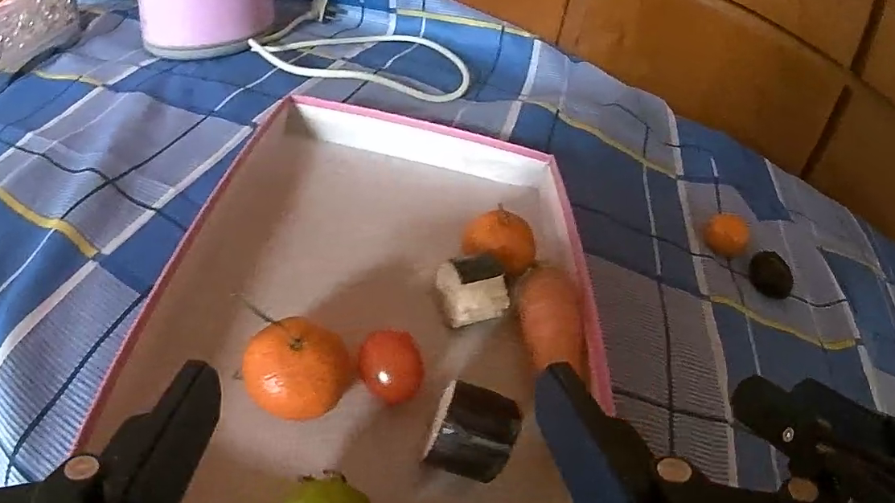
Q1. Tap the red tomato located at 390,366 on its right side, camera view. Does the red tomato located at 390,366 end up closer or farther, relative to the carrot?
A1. farther

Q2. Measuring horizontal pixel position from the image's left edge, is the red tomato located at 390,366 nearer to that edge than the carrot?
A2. yes

